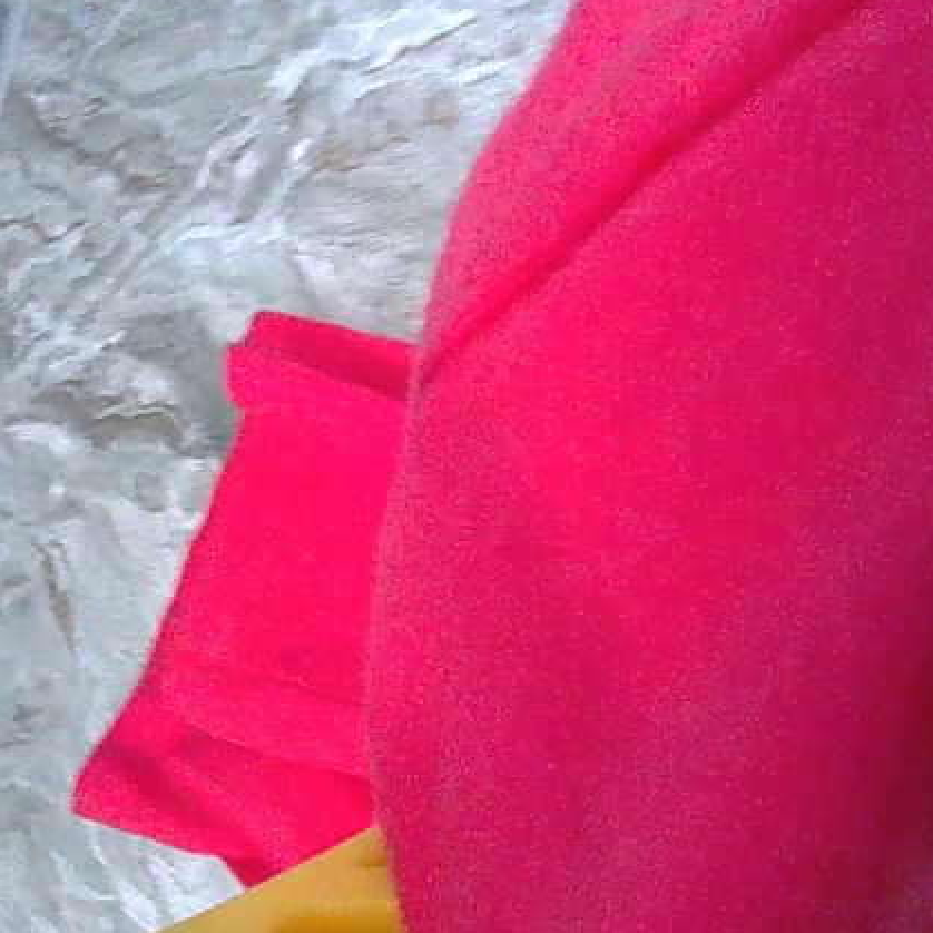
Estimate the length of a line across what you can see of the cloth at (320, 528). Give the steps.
Physical size ≈ 19.4 cm
Edge pixels: (206, 852), (387, 342)
Size in the image = √((387 − 206)² + (852 − 342)²) = 541 px
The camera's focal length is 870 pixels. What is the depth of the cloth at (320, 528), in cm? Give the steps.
Distance from the camera = focal length × physical size ÷ size in the image = 870 × 19.4 ÷ 541 = 31.2 cm
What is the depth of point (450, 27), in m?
0.313
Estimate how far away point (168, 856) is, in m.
0.330
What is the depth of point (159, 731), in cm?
32.3
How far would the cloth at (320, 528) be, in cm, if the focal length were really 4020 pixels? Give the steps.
Distance from the camera = focal length × physical size ÷ size in the image = 4020 × 19.4 ÷ 541 = 144.2 cm
